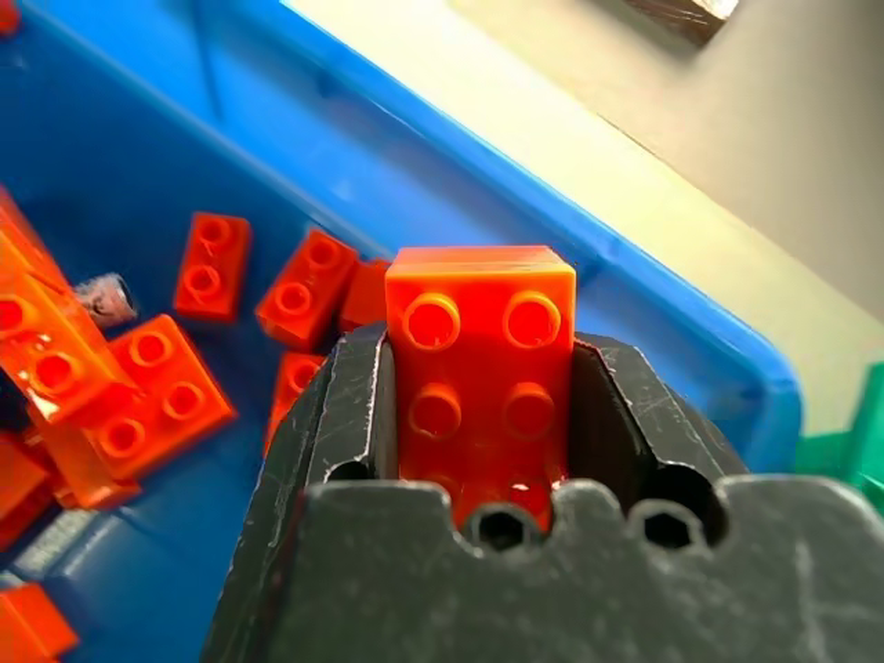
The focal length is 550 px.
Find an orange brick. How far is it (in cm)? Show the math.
Location: (216, 254)
Edge pixels: (203, 318), (224, 215)
Apparent span = sqrt((224 - 203)^2 + (318 - 215)^2) = 105 px
Physical span ≈ 3.2 cm
Distance = focal length * physical span / apparent span = 550 * 3.2 / 105 = 16.8 cm
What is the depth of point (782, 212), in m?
0.229
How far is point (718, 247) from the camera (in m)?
0.216
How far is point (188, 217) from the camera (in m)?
0.169
